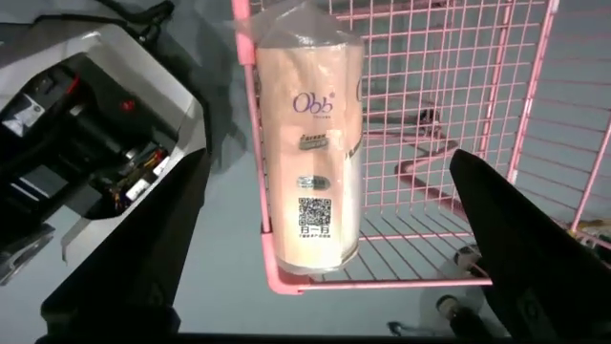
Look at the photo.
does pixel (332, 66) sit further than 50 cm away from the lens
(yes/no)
No.

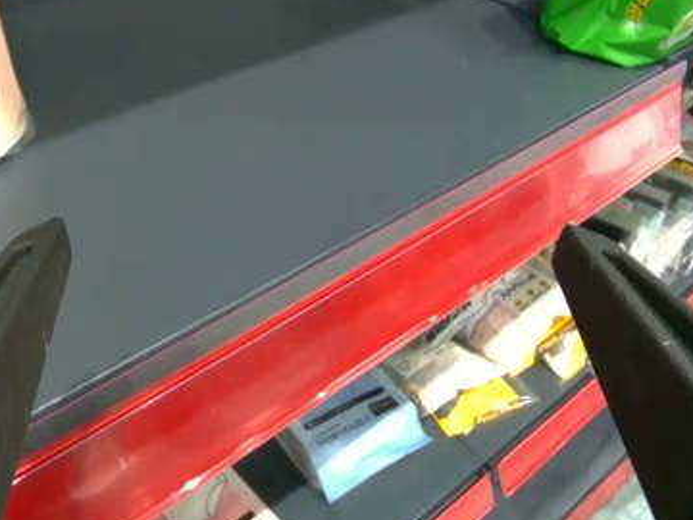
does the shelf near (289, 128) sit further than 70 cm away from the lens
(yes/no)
No.

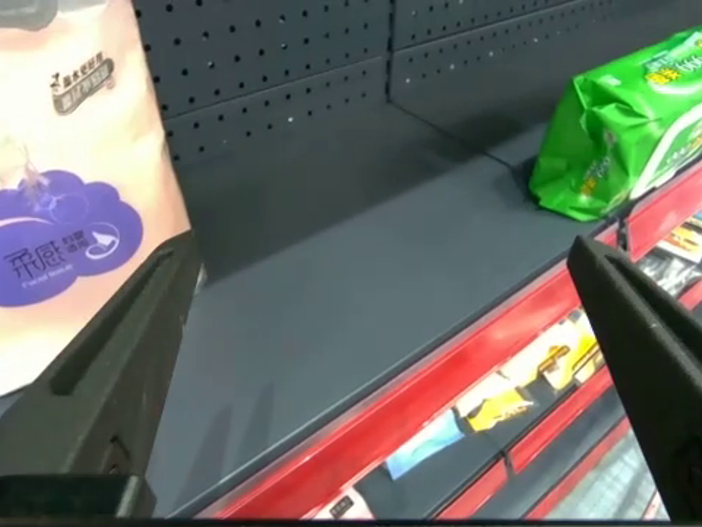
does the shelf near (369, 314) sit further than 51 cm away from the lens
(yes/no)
No.

